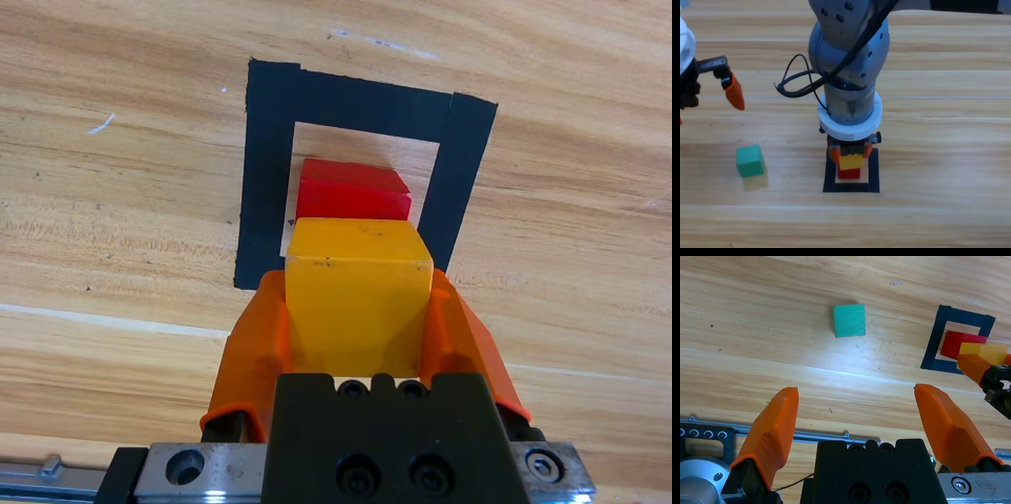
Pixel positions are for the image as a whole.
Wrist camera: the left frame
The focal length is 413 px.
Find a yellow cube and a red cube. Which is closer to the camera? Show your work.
Yellow cube: at (359, 284), depth ≈ 11.3 cm
Red cube: at (352, 189), depth ≈ 14.3 cm
Compare the depths: 11.3 < 14.3
Closer to the camera: yellow cube
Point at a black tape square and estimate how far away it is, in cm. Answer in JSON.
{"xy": [271, 178], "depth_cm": 18.1}
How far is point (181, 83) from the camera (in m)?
0.163
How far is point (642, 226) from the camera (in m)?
0.196
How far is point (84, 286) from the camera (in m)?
0.201
